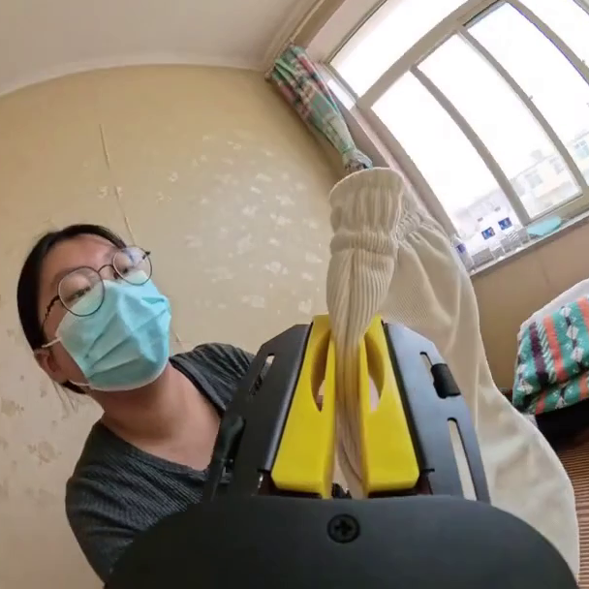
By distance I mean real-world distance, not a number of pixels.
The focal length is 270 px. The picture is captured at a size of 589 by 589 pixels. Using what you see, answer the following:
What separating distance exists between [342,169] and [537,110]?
130.3 cm

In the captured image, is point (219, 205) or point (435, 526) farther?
point (219, 205)

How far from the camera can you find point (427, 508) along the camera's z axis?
3.9 centimetres

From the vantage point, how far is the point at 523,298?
3.876 ft

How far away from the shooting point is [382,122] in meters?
1.659

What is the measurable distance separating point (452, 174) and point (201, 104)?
1.620m

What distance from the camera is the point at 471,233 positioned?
143.0 cm

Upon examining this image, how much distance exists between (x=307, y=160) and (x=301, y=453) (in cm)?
190.2

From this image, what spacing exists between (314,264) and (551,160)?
59.02 inches

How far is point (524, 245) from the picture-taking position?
1.148 metres

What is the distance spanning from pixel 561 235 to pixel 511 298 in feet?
1.553

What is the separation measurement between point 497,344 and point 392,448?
1.799m

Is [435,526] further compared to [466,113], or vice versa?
[466,113]

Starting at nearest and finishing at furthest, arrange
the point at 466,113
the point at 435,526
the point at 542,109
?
1. the point at 435,526
2. the point at 542,109
3. the point at 466,113

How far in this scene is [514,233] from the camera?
1.200 meters

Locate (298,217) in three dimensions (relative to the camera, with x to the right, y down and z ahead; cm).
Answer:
(1.6, -43.7, 152.7)

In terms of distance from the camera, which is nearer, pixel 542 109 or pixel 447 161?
pixel 542 109

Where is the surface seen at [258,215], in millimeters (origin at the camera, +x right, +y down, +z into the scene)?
(-195, -407, 1394)

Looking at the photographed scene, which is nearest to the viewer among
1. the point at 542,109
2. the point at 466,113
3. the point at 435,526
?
the point at 435,526

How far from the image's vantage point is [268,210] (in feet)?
4.715

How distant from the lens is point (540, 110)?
902 mm

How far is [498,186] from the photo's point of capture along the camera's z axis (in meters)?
1.234

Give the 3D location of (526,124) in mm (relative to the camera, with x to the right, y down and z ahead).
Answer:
(1234, -1018, 995)
